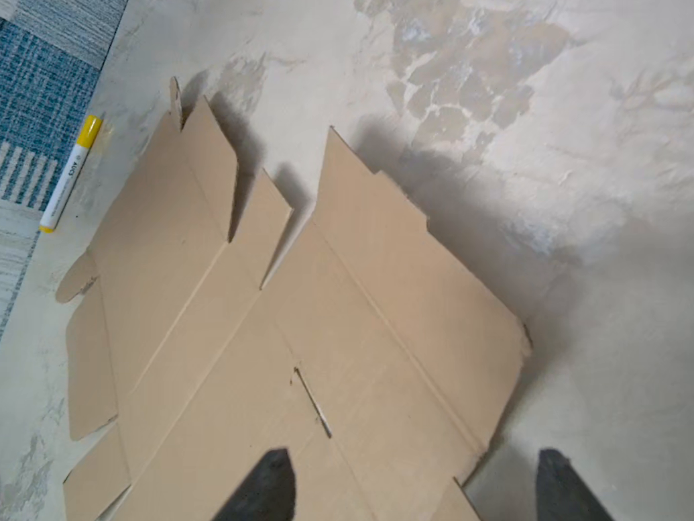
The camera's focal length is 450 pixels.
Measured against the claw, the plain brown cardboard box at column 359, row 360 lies left.
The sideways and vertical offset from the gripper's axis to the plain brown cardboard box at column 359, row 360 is 1.0 inches to the left and 2.3 inches down.
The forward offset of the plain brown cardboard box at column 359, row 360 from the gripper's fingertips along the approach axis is 3.9 inches.
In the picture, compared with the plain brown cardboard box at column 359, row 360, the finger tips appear lower.
